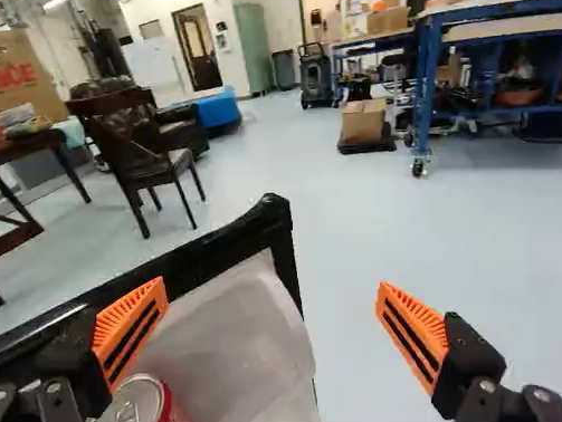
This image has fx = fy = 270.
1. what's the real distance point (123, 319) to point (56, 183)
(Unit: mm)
Roughly 3977 mm
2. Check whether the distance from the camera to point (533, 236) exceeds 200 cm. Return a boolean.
False
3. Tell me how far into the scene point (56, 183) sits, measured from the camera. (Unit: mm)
Roughly 3119 mm
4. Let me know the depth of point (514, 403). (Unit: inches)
Roughly 3.9 in
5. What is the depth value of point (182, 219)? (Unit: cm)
Roughly 198.9 cm
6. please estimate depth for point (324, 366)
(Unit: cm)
Roughly 88.7 cm
